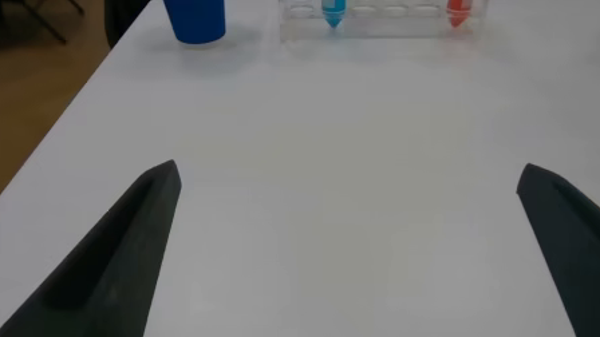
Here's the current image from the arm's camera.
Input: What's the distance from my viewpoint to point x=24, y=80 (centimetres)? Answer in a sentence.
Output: Point x=24, y=80 has a depth from the camera of 198.8 centimetres.
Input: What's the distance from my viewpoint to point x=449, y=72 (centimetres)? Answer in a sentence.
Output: Point x=449, y=72 has a depth from the camera of 45.8 centimetres.
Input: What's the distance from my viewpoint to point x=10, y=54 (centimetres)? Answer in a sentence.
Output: Point x=10, y=54 has a depth from the camera of 219.8 centimetres.
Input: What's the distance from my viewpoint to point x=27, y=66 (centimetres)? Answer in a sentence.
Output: Point x=27, y=66 has a depth from the camera of 210.4 centimetres.
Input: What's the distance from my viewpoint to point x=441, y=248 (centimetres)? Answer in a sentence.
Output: Point x=441, y=248 has a depth from the camera of 28.0 centimetres.
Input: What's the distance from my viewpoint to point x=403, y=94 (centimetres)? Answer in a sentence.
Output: Point x=403, y=94 has a depth from the camera of 42.8 centimetres.
